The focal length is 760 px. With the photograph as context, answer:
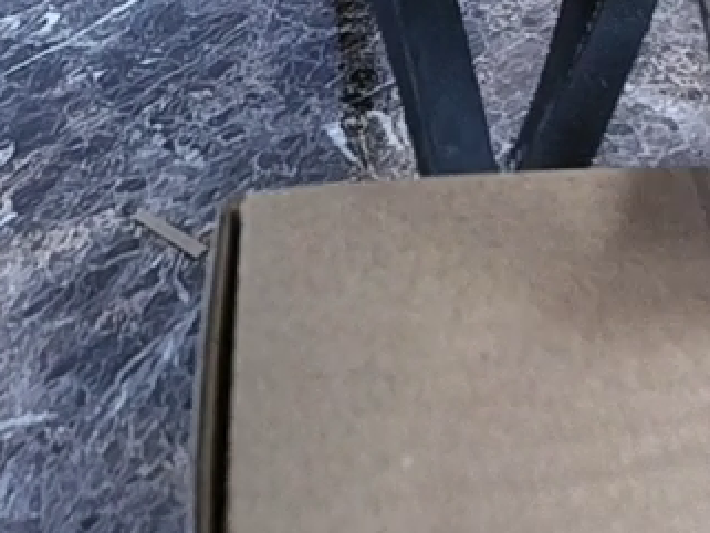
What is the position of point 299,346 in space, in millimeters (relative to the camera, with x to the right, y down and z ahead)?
(-5, 7, 66)

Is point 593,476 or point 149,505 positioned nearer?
point 593,476

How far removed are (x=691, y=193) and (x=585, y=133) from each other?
0.042 metres

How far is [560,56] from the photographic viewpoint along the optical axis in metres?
0.120

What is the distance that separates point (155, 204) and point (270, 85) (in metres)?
0.071

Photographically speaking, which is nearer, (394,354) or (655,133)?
(394,354)

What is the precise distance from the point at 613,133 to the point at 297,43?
129 mm

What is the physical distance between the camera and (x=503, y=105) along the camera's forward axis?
0.853 feet

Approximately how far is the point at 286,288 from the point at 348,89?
0.697 feet

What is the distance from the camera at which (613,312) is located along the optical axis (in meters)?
0.066

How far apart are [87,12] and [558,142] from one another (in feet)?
0.961

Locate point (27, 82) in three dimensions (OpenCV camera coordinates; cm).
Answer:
(-13.8, -8.0, 29.8)

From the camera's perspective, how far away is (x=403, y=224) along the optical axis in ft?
0.248

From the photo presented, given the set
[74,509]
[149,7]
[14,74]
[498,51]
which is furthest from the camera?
[149,7]

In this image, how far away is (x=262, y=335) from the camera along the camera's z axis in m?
0.067

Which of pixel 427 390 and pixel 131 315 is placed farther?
pixel 131 315

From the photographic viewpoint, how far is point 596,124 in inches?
4.58

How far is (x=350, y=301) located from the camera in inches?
2.73

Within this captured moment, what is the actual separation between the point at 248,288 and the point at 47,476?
0.131 meters

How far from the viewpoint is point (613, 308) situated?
6.6 centimetres

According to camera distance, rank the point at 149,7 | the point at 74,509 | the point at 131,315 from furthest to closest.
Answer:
the point at 149,7 > the point at 131,315 > the point at 74,509

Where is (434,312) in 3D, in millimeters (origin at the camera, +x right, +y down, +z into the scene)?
(7, 4, 68)

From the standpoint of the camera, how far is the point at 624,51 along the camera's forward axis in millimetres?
120
